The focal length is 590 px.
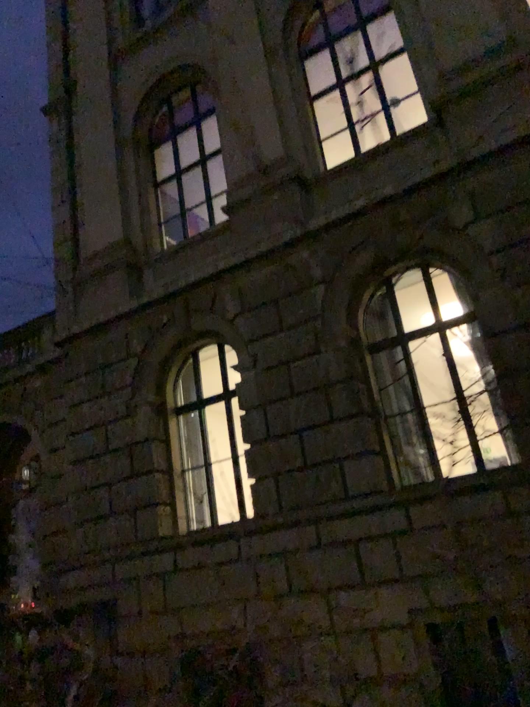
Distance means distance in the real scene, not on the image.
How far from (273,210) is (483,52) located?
0.40 metres

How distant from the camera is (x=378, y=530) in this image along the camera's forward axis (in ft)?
3.77

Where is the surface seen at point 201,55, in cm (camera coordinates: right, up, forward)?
(-9, 44, 89)

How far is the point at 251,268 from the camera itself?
0.92 m

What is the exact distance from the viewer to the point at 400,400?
0.91m

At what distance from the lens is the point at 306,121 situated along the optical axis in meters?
0.80

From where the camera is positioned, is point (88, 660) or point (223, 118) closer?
point (223, 118)

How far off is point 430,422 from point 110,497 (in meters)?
1.05

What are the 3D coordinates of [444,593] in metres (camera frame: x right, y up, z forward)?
(0.47, -0.64, 1.53)

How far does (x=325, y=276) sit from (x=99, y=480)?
1.78 feet

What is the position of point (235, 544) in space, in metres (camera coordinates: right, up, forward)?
(-0.06, -0.42, 1.24)

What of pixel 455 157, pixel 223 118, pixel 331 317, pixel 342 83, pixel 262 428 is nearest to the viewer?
pixel 342 83

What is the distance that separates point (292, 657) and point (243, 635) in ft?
0.30

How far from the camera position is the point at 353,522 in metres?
1.16

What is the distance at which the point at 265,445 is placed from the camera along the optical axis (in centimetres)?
114

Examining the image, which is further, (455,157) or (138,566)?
(138,566)

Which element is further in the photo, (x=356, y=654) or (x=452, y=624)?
(x=452, y=624)

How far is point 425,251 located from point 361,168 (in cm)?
14

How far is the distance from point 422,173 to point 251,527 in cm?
75

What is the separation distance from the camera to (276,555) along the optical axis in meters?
1.11

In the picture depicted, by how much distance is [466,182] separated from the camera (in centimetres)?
81

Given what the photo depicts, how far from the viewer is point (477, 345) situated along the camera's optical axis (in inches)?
65.6

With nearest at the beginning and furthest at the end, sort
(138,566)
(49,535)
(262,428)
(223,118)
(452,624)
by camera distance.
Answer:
1. (223,118)
2. (262,428)
3. (138,566)
4. (49,535)
5. (452,624)
